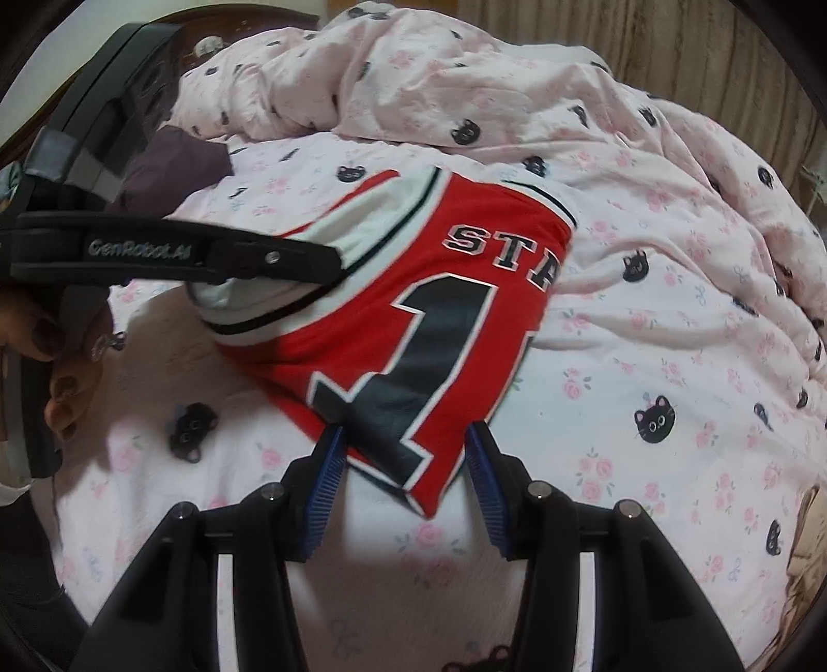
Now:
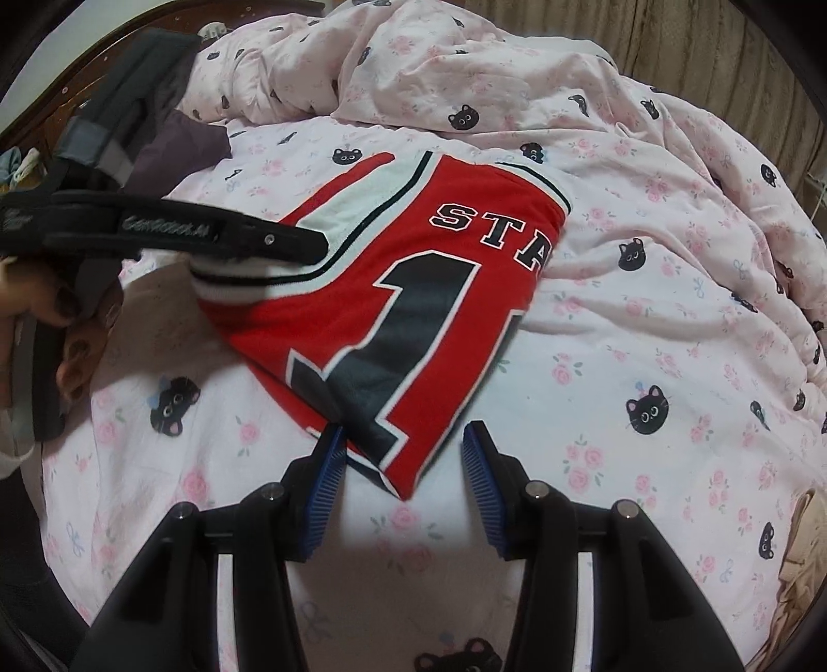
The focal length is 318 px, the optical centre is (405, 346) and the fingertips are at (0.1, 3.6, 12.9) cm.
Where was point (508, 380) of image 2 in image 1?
[521, 397]
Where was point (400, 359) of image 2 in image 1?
[423, 380]
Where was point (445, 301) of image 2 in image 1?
[463, 322]
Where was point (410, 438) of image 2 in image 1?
[435, 457]
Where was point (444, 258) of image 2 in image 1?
[460, 281]
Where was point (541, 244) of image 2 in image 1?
[551, 263]
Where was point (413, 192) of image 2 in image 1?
[425, 213]
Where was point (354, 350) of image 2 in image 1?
[379, 375]
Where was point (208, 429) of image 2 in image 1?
[228, 455]
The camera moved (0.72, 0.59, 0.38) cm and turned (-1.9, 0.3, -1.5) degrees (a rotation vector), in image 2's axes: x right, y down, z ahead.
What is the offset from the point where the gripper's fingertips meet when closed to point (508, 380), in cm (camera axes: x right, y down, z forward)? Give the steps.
Same point in image 1: (521, 397)
Lens distortion: small
Corrected for the turn = (521, 397) rotated by (1.9, -0.3, 1.5) degrees = (517, 389)
Parallax in x = 517 - 508 = 9 px, too small to triangulate
Depth by eye ~ 14.9 cm
Right of the camera ~ 5.0 cm
Down from the camera ~ 1.6 cm
From the fingertips = (right, down, depth) - fingertips = (5.0, 1.6, 14.9) - (0.1, 3.6, 12.9) = (4.9, -2.0, 2.0) cm
Is that point where the fingertips would close? no
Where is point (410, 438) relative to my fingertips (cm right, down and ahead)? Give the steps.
Same point in image 1: (435, 457)
Lens distortion: small
Corrected for the turn = (435, 457) rotated by (1.9, -0.3, 1.5) degrees = (430, 446)
Parallax in x = 430 - 410 = 20 px
Pixels from centre = 430 - 405 = 25 px
Depth = (focal length * move right - pixels from centre * move ahead) / parallax = (318 * 0.72 - 25 * 0.38) / 20 = (228.96 - 9.5) / 20 = 219.46 / 20 = 11.0 cm
Right of the camera = (x - centre x) * depth / focal length = (410 - 405) * 11.0 / 318 = 0.2 cm
Down from the camera = (y - centre y) * depth / focal length = (438 - 346) * 11.0 / 318 = 3.2 cm
From the fingertips = (right, down, depth) - fingertips = (0.2, 3.2, 11.0) - (0.1, 3.6, 12.9) = (0.1, -0.4, -1.9) cm
Is that point where the fingertips would close? yes
